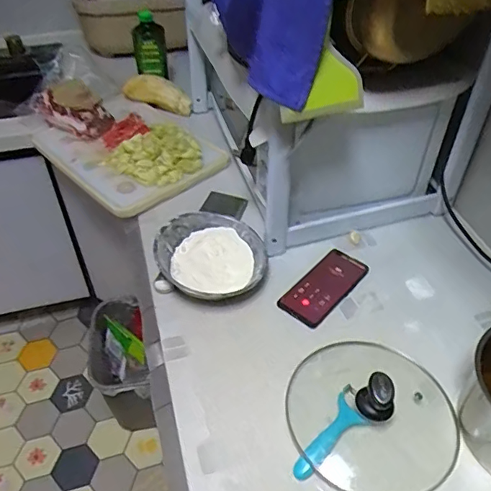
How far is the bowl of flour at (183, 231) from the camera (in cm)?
83.2
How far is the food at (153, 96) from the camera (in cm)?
117.9
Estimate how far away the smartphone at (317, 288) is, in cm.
82.2
